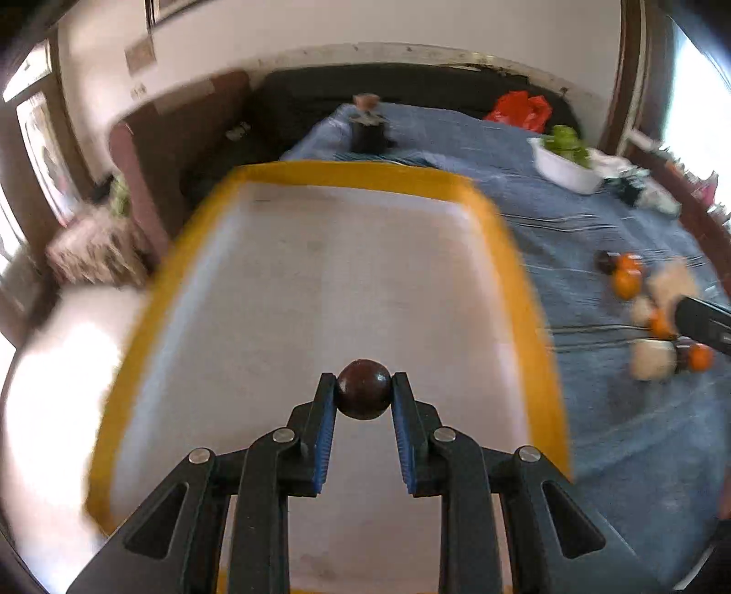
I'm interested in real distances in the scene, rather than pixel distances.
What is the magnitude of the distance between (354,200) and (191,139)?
1.231m

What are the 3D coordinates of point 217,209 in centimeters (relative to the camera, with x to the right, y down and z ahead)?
(-13.7, -9.2, 22.4)

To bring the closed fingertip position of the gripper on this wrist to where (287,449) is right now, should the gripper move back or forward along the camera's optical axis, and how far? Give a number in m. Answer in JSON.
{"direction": "back", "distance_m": 0.060}

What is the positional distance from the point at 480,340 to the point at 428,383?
48 millimetres

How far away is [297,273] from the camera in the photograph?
207 millimetres

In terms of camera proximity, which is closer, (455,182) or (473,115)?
(455,182)

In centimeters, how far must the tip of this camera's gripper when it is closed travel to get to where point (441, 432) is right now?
5.8

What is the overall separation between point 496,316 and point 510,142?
0.484m

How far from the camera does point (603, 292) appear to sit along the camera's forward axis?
206mm

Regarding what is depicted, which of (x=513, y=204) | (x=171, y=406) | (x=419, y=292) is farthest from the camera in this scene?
(x=513, y=204)

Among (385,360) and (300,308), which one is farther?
(300,308)

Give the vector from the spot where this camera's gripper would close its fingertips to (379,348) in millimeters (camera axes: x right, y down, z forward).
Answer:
(9, -10, 40)

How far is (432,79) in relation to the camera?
1074mm

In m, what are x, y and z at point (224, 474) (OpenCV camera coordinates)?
(-0.040, 0.047, 0.063)

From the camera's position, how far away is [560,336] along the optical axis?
179 millimetres

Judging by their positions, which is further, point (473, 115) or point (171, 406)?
point (473, 115)

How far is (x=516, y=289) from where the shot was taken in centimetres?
16.9

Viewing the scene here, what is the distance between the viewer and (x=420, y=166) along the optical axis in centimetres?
33.8

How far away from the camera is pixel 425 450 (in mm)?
73

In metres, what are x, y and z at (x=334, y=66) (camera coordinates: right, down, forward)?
(-0.164, -1.295, 1.091)

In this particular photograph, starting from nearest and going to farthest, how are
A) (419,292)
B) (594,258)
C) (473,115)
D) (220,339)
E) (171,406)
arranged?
(171,406)
(220,339)
(419,292)
(594,258)
(473,115)

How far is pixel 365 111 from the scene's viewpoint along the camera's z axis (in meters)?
0.341

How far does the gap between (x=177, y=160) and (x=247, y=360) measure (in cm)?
126.3

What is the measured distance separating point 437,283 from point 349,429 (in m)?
0.123

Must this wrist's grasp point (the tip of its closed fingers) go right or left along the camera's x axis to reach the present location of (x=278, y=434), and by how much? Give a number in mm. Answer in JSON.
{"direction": "left", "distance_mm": 26}

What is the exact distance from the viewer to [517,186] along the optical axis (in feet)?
0.956

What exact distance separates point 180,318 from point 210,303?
2.7 cm
